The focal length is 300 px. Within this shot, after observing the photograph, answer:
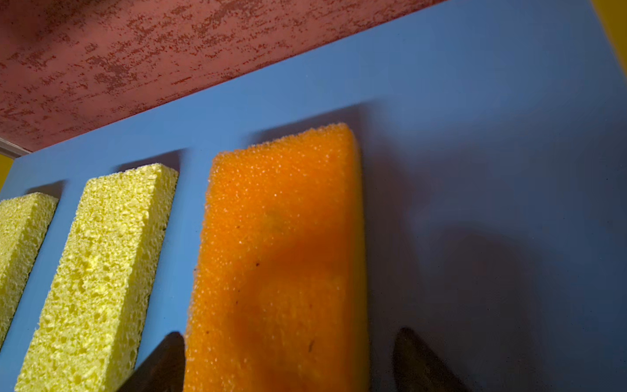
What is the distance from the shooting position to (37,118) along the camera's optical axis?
46.8cm

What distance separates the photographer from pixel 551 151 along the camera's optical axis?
0.346 feet

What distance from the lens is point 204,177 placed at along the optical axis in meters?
0.168

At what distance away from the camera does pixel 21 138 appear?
53.7 centimetres

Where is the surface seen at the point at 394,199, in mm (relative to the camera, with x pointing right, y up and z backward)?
(31, -1, -120)

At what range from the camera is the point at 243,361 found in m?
0.103

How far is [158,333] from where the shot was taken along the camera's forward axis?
14.5 centimetres

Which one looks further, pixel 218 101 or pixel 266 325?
pixel 218 101

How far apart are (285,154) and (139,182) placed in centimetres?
10.2

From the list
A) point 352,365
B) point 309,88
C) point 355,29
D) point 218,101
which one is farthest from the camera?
point 355,29

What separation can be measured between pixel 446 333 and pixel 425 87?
0.090 meters

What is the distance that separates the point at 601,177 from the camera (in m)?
0.098

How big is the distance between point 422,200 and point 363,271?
0.033 m

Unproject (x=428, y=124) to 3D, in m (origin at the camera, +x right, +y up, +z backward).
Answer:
(0.046, 0.028, -0.125)

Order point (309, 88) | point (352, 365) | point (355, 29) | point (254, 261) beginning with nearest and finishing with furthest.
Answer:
point (352, 365), point (254, 261), point (309, 88), point (355, 29)

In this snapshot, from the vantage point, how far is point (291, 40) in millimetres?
306

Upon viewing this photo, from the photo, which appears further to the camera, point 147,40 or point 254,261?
point 147,40

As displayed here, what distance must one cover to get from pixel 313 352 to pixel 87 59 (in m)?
0.422

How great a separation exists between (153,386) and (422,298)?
0.084 meters

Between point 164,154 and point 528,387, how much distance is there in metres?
0.204

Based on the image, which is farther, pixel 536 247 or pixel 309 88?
pixel 309 88

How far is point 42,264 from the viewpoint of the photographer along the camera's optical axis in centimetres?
20.9

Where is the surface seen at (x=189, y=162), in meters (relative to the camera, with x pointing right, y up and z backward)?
(-0.079, 0.020, -0.179)
